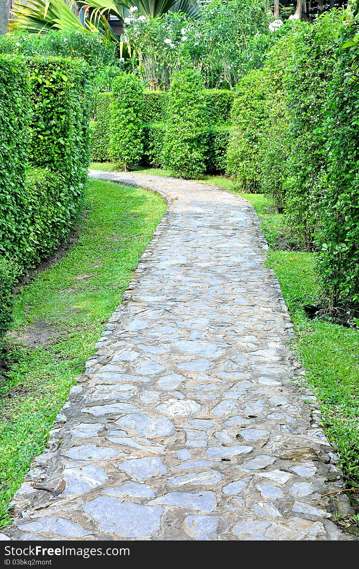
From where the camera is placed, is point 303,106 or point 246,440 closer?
point 246,440

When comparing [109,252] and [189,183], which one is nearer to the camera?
[109,252]

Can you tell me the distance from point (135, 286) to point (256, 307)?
1.56 m

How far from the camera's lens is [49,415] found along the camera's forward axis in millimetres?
3750

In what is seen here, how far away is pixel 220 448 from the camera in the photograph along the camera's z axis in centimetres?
329

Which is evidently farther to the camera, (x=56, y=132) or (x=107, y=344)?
(x=56, y=132)

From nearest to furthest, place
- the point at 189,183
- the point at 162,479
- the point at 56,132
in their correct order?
the point at 162,479
the point at 56,132
the point at 189,183

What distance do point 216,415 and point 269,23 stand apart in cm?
1526

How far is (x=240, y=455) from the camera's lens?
322 centimetres

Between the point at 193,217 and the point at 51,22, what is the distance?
55.9 ft

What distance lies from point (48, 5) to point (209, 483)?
22799mm

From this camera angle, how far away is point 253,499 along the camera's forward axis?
2822 millimetres

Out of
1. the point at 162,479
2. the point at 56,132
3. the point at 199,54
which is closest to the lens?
the point at 162,479

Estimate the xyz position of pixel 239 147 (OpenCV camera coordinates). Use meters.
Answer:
(1.34, -3.05, 11.62)

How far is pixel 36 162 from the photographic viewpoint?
7.91 metres

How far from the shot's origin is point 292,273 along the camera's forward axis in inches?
264

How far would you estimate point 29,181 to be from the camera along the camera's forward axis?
6.78 metres

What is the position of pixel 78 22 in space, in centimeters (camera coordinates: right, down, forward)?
(-419, -1090, 2169)

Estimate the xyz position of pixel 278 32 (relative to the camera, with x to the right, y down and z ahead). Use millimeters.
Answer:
(2805, -7118, 14711)

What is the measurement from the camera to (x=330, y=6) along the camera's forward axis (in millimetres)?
19328

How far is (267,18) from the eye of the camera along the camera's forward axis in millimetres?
16016

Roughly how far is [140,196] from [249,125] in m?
2.86

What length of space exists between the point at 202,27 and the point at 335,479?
52.4 feet
